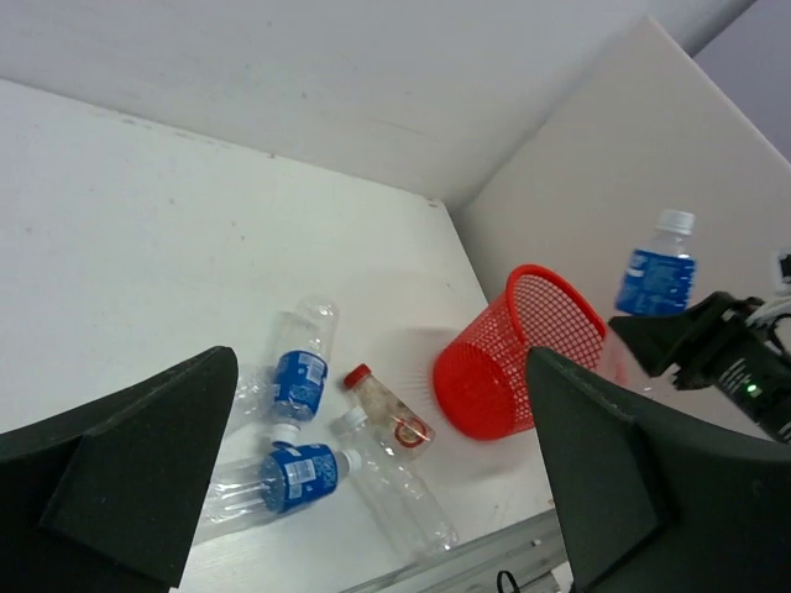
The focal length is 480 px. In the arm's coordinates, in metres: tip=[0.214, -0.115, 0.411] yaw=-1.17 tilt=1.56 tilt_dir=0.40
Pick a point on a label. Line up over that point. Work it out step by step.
Label: pixel (658, 281)
Spot straight below the gripper: (114, 567)
Error right in the image ≈ 0.357 m
Error up in the image ≈ 0.241 m
Image right, in the arm's axes = (cos(yaw), sin(yaw)) = (cos(-1.17), sin(-1.17)) = (0.390, -0.921)
Image up, in the arm's axes = (-sin(yaw), cos(yaw)) = (0.921, 0.390)
Move = error right * image right + error up * image up = 0.357 * (0.390, -0.921) + 0.241 * (0.921, 0.390) = (0.361, -0.235) m
New position = tip + move = (0.214, -0.115) + (0.361, -0.235) = (0.575, -0.350) m
Distance to move = sqrt(0.361^2 + (-0.235)^2) = 0.431 m
Lined up already (within 0.02 m)? 0.431 >= 0.02, so no
